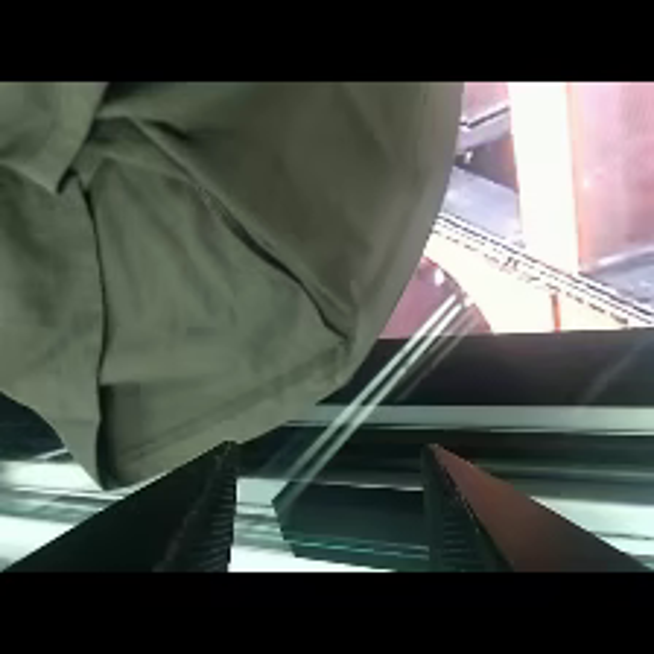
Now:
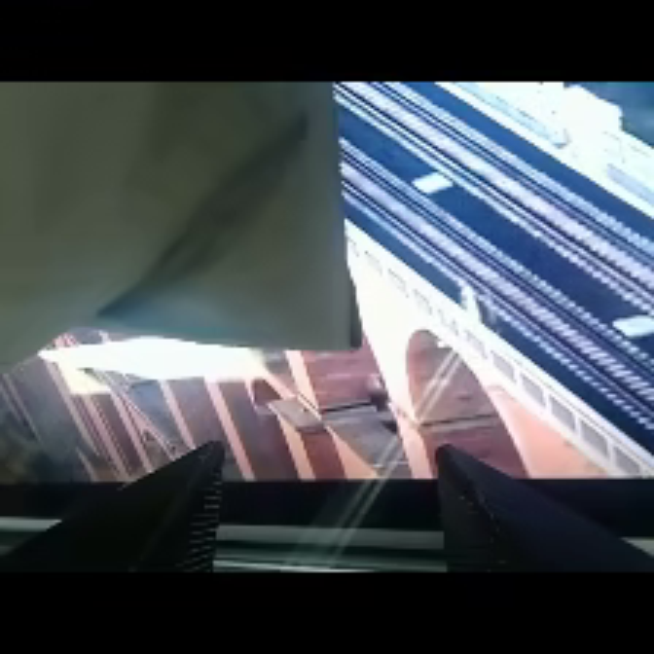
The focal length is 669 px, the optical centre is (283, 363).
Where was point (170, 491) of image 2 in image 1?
on the gripper
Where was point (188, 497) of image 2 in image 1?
on the gripper
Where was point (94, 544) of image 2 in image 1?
on the gripper
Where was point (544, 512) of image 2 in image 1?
on the gripper
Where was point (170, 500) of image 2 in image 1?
on the gripper
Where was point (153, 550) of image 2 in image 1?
on the gripper
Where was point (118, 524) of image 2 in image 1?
on the gripper
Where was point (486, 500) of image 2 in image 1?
on the gripper
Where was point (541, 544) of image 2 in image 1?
on the gripper
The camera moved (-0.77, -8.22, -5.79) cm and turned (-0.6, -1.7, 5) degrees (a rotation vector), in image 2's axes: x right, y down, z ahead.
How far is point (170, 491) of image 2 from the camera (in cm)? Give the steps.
In image 1: it moves with the camera, so can't triangulate
Depth ≈ 13.3 cm
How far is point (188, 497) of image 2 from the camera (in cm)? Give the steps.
In image 1: it moves with the camera, so can't triangulate
Depth ≈ 13.7 cm
